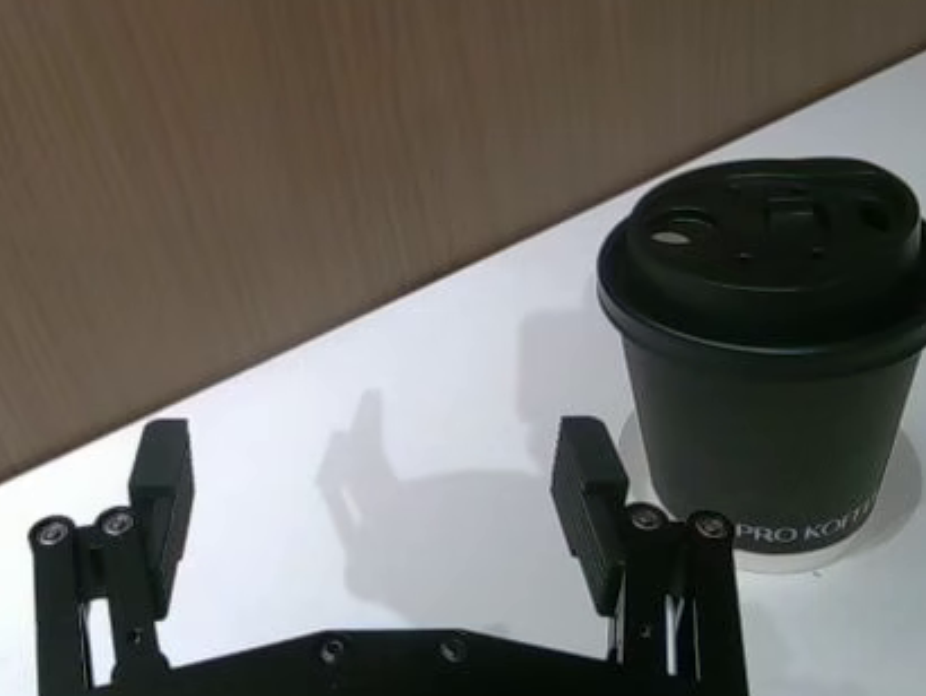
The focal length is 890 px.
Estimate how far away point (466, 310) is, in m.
0.419
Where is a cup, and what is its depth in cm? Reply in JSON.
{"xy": [778, 351], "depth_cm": 20.4}
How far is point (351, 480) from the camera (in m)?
0.339
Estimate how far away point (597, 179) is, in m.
0.481
